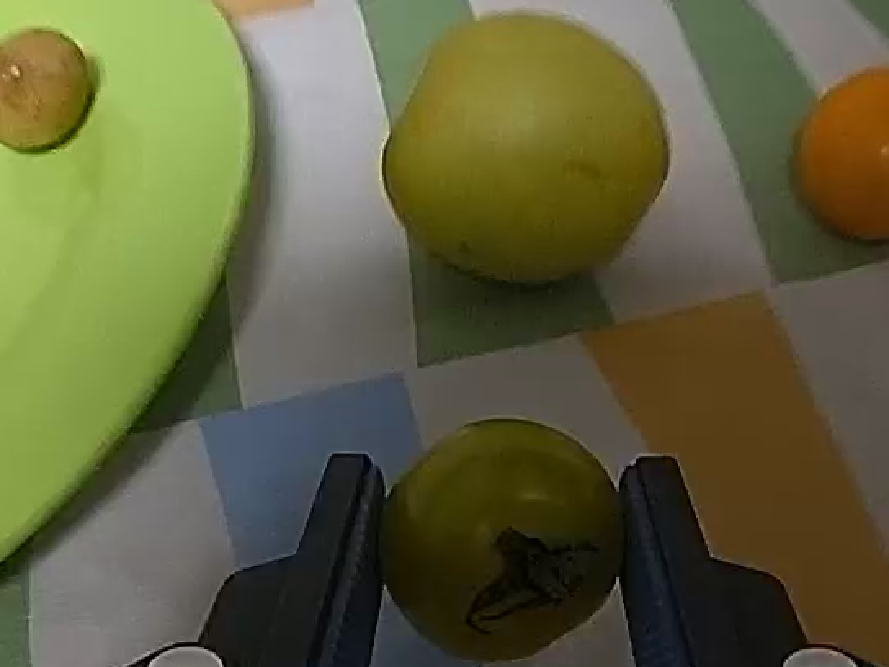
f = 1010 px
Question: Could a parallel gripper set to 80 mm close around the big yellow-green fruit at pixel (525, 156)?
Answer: yes

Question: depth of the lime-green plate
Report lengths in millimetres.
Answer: About 179 mm from the camera.

